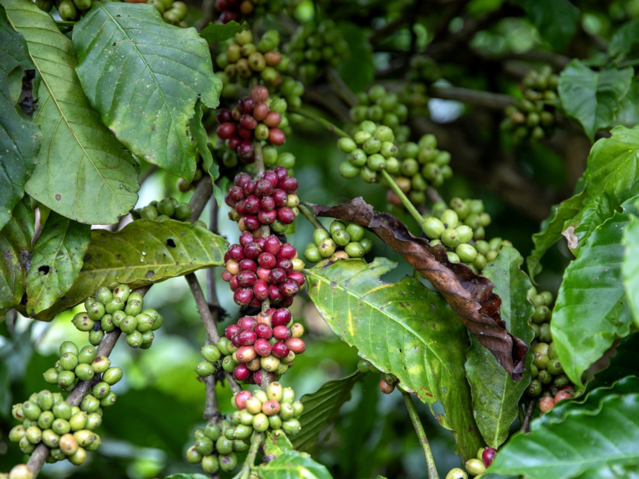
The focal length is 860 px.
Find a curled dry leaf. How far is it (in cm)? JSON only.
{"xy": [445, 280], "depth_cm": 63.9}
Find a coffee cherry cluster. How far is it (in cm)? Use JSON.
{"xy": [546, 357], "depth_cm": 64.5}
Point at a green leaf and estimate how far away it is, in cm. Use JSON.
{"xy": [487, 367], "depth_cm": 64.7}
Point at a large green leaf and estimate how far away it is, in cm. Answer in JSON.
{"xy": [401, 334], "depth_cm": 64.0}
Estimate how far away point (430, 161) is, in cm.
82.7
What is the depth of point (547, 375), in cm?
64.3
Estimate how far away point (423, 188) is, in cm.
82.6
